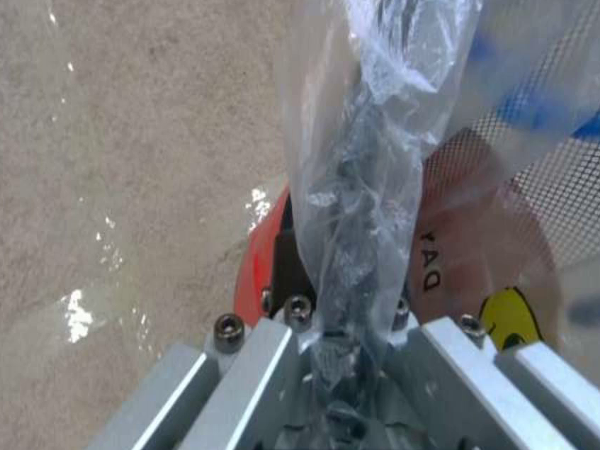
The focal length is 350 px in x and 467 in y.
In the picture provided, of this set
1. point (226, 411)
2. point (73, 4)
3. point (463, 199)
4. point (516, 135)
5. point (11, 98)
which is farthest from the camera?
point (73, 4)

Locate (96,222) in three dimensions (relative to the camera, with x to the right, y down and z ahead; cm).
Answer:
(-25.6, -0.3, 42.8)

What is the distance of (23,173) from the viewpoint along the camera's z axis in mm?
414

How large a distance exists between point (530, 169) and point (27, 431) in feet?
1.65

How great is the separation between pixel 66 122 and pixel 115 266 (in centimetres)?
15.6

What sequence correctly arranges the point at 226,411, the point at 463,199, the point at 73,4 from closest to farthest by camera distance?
the point at 226,411 → the point at 463,199 → the point at 73,4

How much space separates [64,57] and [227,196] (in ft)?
0.84

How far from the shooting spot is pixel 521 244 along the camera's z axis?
205 mm

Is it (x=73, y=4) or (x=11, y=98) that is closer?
(x=11, y=98)

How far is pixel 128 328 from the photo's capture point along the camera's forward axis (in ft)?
1.37

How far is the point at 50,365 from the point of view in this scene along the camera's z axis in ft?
1.27

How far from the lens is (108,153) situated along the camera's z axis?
447 millimetres

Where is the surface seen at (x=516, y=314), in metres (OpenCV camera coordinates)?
(0.127, 0.039, 0.205)

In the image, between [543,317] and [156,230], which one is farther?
[156,230]

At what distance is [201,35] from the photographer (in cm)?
51.4

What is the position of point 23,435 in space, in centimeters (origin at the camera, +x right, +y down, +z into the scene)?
(-30.3, 17.3, 36.9)

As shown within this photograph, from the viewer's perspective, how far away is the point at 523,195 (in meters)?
0.20

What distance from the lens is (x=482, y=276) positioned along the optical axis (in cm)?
21.8

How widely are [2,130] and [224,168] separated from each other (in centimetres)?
27.3

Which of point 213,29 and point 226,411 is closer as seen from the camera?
point 226,411

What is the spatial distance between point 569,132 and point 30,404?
515mm

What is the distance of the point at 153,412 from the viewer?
6.9cm

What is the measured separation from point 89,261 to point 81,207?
0.174 ft
